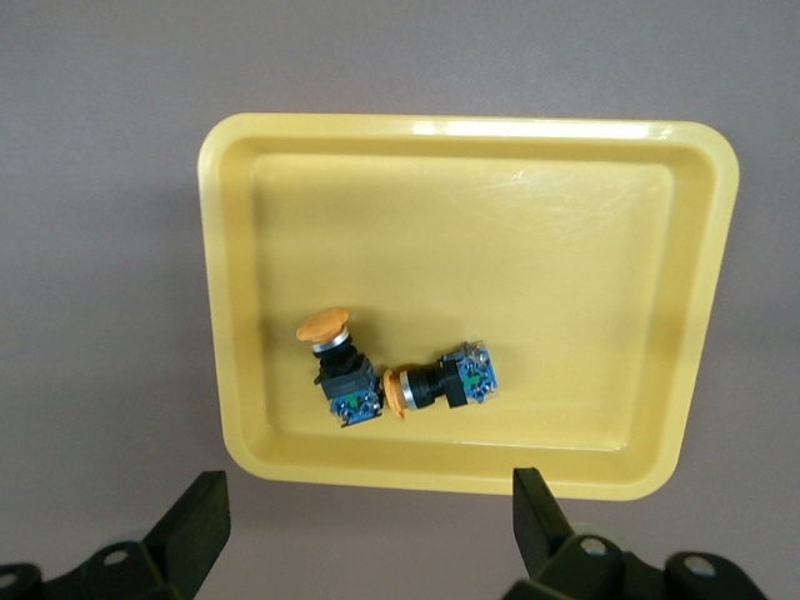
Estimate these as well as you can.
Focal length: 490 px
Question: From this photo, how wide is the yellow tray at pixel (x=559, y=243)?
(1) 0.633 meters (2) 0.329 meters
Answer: 2

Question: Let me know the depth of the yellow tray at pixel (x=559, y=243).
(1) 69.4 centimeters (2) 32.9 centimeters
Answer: 2

